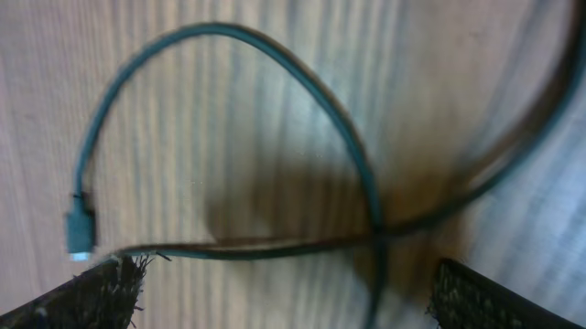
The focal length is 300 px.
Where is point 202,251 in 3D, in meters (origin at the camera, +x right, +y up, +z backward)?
(-0.041, -0.042, -0.139)

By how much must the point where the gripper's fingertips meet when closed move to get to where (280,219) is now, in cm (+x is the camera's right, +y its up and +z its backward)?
(-0.4, 1.2, -2.6)

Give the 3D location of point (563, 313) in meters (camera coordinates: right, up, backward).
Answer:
(0.085, -0.047, -0.092)

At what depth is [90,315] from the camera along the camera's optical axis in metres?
0.069

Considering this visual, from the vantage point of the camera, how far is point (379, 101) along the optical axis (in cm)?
9.8

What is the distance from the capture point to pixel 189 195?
136mm

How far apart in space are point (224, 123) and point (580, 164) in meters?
0.116

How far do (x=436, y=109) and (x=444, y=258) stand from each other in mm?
50

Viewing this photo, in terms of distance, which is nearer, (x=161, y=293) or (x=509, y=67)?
(x=509, y=67)

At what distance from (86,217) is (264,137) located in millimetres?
116

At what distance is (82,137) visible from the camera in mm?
153

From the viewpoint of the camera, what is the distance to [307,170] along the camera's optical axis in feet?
0.368

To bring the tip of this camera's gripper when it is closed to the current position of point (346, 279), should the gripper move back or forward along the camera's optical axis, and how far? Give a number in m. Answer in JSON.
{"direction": "forward", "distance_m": 0.022}

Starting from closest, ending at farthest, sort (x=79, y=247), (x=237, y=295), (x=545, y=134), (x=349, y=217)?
1. (x=545, y=134)
2. (x=349, y=217)
3. (x=237, y=295)
4. (x=79, y=247)

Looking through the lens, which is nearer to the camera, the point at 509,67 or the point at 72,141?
the point at 509,67

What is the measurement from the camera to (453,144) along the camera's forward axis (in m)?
0.093

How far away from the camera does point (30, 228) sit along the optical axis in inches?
7.43

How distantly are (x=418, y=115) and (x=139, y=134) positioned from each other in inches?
4.72

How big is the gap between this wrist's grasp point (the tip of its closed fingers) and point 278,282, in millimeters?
38

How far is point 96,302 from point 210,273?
2.88 inches

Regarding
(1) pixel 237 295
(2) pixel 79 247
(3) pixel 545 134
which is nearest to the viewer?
(3) pixel 545 134

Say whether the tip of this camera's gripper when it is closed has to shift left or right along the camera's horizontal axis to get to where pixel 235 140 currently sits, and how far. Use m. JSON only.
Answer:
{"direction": "left", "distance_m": 0.022}

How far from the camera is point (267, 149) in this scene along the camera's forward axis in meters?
0.116

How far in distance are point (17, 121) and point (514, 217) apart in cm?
24.2

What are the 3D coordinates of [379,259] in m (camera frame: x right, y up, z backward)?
(0.033, -0.035, -0.109)

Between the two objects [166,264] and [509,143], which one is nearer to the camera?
[509,143]

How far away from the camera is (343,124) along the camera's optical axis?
103 millimetres
